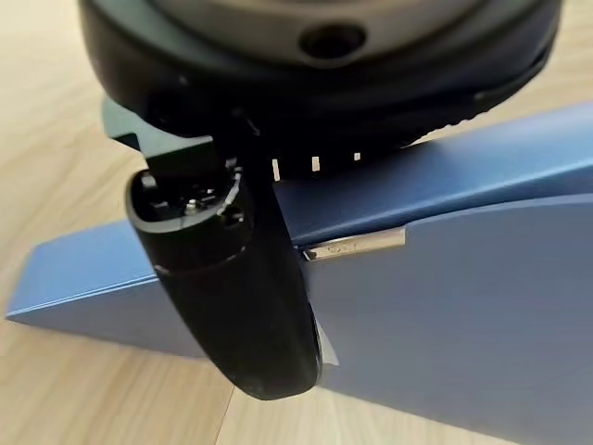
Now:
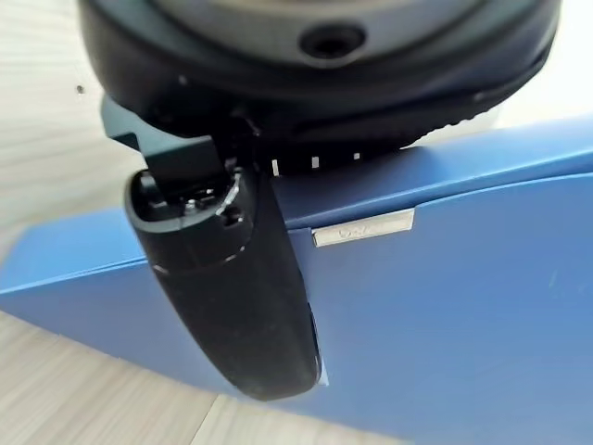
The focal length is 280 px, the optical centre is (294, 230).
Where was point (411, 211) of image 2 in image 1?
moved
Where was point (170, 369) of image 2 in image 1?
hidden
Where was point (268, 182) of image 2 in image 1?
on the gripper
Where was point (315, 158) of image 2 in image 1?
on the gripper
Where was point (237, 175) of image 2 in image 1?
on the gripper
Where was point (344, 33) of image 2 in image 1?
on the gripper
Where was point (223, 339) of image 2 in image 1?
on the gripper
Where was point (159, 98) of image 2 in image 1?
on the gripper
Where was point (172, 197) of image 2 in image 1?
on the gripper
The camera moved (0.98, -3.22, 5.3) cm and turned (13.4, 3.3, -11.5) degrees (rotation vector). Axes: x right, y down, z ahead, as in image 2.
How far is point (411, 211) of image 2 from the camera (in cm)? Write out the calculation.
Match in image 1: it moved, so can't triangulate
Depth ≈ 8.3 cm
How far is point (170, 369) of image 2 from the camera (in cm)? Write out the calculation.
Match in image 1: hidden, so can't triangulate
Depth ≈ 16.9 cm
